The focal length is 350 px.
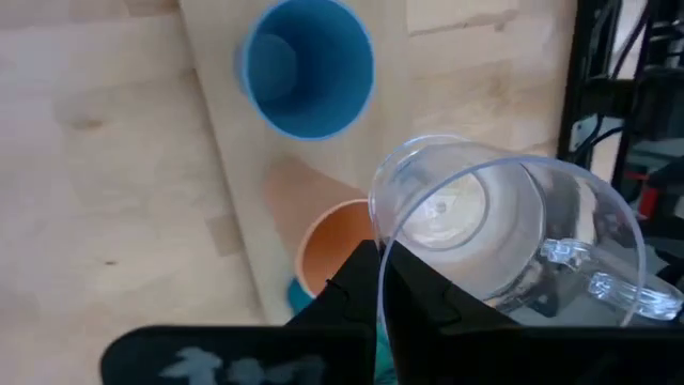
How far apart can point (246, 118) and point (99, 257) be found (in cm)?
19.0

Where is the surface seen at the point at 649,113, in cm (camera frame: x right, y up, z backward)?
(40.7, 10.7, -45.6)

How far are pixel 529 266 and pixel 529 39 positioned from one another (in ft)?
1.426

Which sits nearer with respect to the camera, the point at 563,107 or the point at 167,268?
the point at 167,268

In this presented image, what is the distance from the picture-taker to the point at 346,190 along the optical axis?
0.765 ft

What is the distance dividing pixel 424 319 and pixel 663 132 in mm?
563

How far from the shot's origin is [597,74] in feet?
1.706

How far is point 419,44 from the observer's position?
1.287ft

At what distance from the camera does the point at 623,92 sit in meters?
0.481

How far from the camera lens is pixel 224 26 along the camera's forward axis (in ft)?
0.861

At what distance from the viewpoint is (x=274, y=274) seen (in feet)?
1.165

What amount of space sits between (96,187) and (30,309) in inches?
5.02

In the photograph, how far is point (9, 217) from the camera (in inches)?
10.94

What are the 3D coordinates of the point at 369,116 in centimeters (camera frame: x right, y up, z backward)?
(2.6, 7.7, -34.3)

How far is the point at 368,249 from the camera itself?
0.315ft

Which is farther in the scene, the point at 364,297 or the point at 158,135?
the point at 158,135

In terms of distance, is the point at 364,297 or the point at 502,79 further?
the point at 502,79

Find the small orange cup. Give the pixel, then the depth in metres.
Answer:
(333,251), 0.282 metres
